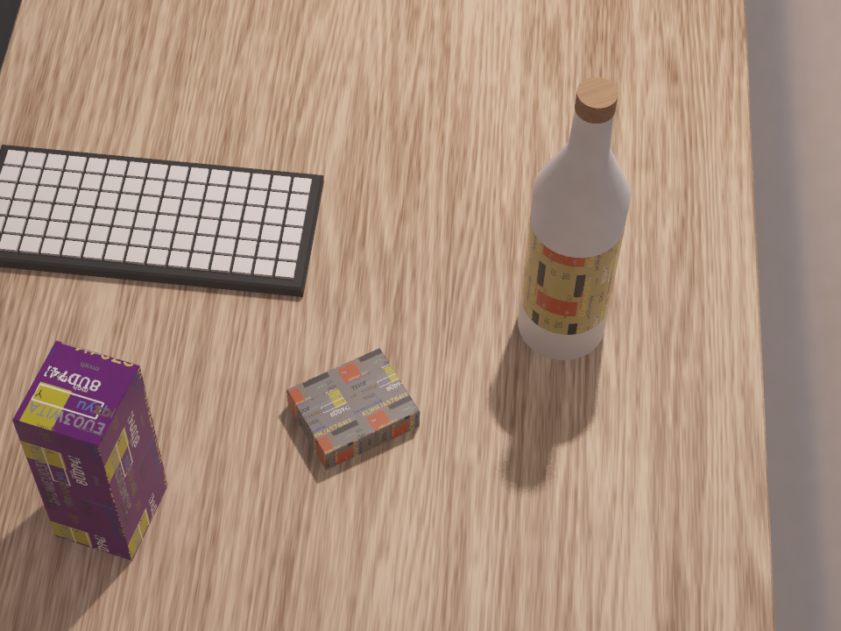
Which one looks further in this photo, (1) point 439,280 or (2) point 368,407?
(1) point 439,280

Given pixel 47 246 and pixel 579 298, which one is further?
pixel 47 246

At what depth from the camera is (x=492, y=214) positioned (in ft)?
4.939

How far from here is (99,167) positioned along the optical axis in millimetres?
1507

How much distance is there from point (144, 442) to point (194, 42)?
20.33 inches

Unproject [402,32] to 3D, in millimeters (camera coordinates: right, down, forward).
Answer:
(-18, -280, 1630)

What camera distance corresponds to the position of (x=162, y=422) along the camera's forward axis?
1.377m

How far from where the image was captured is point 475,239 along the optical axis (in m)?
1.489

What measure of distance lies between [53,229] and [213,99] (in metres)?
0.213

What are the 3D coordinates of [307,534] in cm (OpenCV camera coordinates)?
(-9.1, 17.5, 132.2)

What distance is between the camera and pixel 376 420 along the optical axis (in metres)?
1.352

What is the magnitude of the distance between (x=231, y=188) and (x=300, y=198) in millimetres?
64

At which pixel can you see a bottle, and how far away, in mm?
[575, 233], 1269 mm

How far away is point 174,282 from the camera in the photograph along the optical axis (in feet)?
4.762

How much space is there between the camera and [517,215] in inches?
59.26

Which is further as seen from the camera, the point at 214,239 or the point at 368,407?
the point at 214,239

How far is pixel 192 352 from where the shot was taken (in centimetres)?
141.6

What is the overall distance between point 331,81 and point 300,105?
1.67 inches
